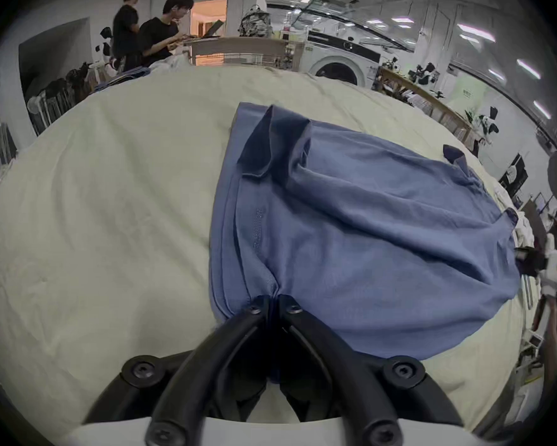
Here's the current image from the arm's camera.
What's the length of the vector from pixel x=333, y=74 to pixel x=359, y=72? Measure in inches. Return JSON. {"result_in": 8.3}
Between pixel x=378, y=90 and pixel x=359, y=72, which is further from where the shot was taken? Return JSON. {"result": "pixel x=378, y=90"}
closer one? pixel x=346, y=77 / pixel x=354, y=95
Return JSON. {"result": "pixel x=354, y=95"}
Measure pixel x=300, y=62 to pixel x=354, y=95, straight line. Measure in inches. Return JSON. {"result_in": 35.3}
